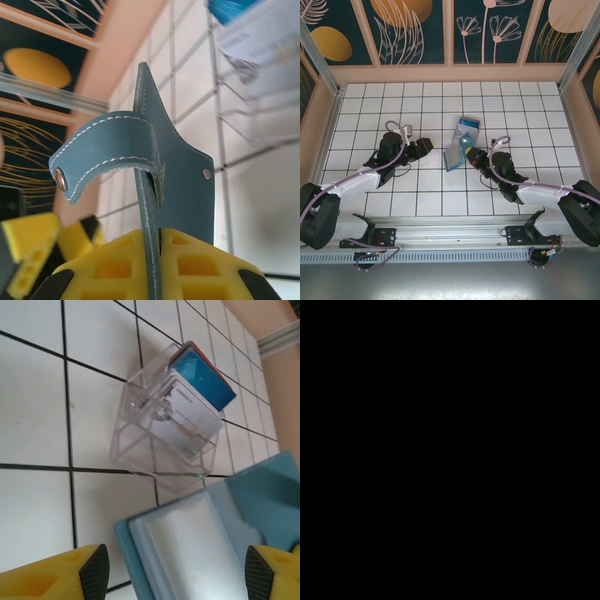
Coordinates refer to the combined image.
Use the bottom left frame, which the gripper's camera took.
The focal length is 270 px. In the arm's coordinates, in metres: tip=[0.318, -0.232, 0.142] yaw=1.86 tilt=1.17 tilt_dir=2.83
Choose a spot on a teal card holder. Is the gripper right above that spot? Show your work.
Teal card holder: at (188, 557)
Where the gripper would land: (10, 563)
Gap right in the image ≈ 0.078 m
Gap up in the image ≈ 0.005 m
Image right, in the arm's axes = (cos(yaw), sin(yaw)) = (cos(1.86), sin(1.86)) = (-0.285, 0.958)
Image up, in the arm's axes = (-sin(yaw), cos(yaw)) = (-0.958, -0.285)
Move = gap right · image right + gap up · image up = 0.078 · (-0.285, 0.958) + 0.005 · (-0.958, -0.285) = (-0.027, 0.073) m
Goal = tip + move = (0.318, -0.232) + (-0.027, 0.073) = (0.291, -0.159) m
Distance to move = √((-0.027)² + 0.073²) = 0.078 m
Lined up (within 0.02 m)? 0.078 ≥ 0.02, so no
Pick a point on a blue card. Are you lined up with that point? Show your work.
Blue card: at (203, 378)
Where the gripper would land: (10, 563)
Gap right in the image ≈ 0.114 m
Gap up in the image ≈ 0.180 m
Image right, in the arm's axes = (cos(yaw), sin(yaw)) = (cos(1.86), sin(1.86)) = (-0.285, 0.958)
Image up, in the arm's axes = (-sin(yaw), cos(yaw)) = (-0.958, -0.285)
Move = gap right · image right + gap up · image up = 0.114 · (-0.285, 0.958) + 0.180 · (-0.958, -0.285) = (-0.205, 0.058) m
Goal = tip + move = (0.318, -0.232) + (-0.205, 0.058) = (0.113, -0.174) m
Distance to move = √((-0.205)² + 0.058²) = 0.213 m
Lined up (within 0.02 m)? 0.213 ≥ 0.02, so no
